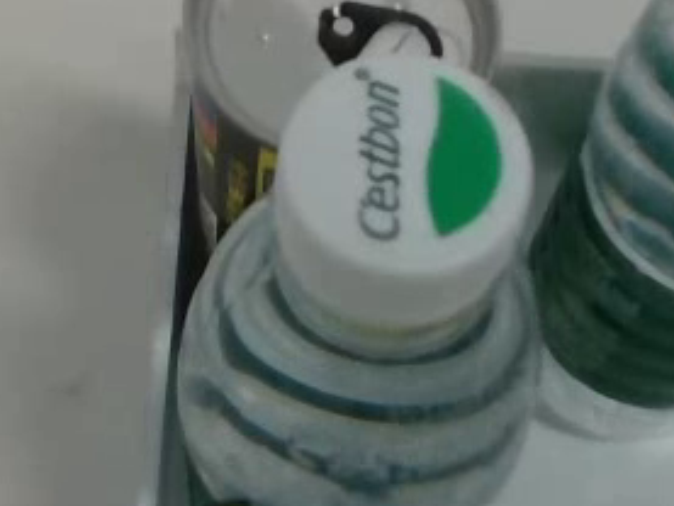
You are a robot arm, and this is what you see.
What distance separates point x=310, y=198 from the camera? Use meters.
Answer: 0.171
Check: point x=261, y=458 nearer than 0.1 m to camera? True or false?
Answer: false
Estimate depth: point x=461, y=356. Use meters.
Answer: 0.202
When you look at this photo, can you tell me which of the two, point x=25, y=246 or point x=463, y=178, is positioned farther away from the camera that took it?
Answer: point x=25, y=246
Check whether the distance from the camera to point x=135, y=327 exceeds 0.17 m. True or false?
Answer: true
How far does point x=397, y=212 lie from the point of view of this shot? Use meters.
Answer: 0.171
If I drew a straight line from point x=463, y=178 to point x=25, y=246, how long would it be? Use meters.
Answer: 0.228
